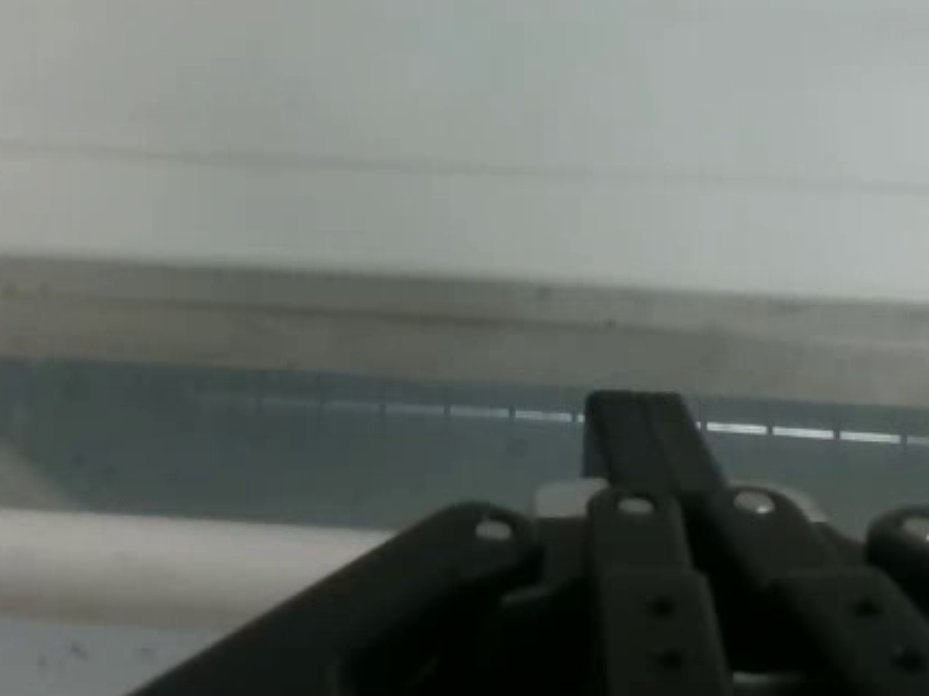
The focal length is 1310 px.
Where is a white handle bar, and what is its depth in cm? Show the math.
Location: (51, 553)
Edge pixels: (49, 619), (56, 514)
Size in pixels = sqrt((56 - 49)^2 + (619 - 514)^2) = 105 px
Real size: about 1.7 cm
Distance from the camera = focal length * real size / size in pixels = 1310 * 1.7 / 105 = 21.2 cm
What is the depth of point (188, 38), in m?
0.244
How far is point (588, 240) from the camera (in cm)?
22.3
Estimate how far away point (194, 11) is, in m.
0.246
